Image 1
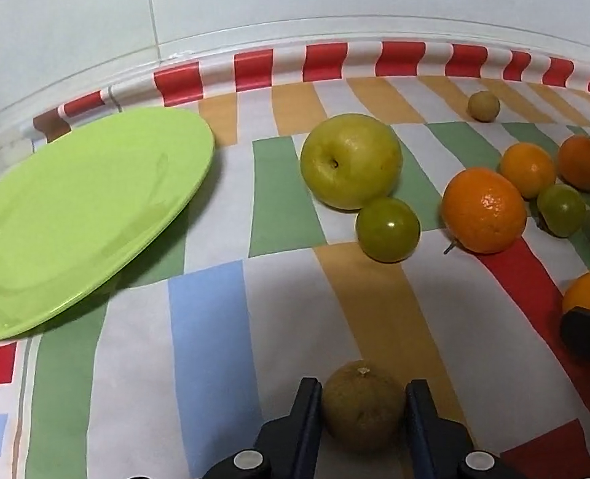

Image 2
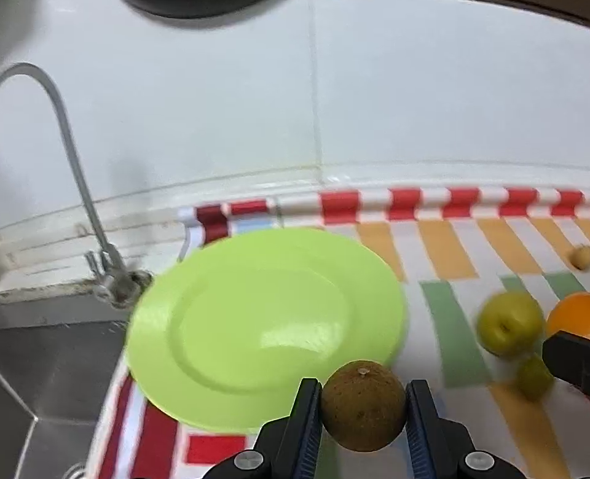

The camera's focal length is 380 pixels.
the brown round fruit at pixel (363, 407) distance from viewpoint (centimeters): 10
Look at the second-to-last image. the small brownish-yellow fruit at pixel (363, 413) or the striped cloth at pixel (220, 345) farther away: striped cloth
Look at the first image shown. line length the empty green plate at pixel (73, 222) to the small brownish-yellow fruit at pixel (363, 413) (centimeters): 21
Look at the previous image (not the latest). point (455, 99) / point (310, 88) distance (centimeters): 13
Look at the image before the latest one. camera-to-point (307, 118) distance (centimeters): 28
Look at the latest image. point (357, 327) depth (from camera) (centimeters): 27
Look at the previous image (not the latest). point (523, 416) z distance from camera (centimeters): 11
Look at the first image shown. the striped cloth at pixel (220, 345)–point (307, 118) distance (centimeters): 20
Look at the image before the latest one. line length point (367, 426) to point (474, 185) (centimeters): 11
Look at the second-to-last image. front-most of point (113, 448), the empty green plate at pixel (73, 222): point (113, 448)
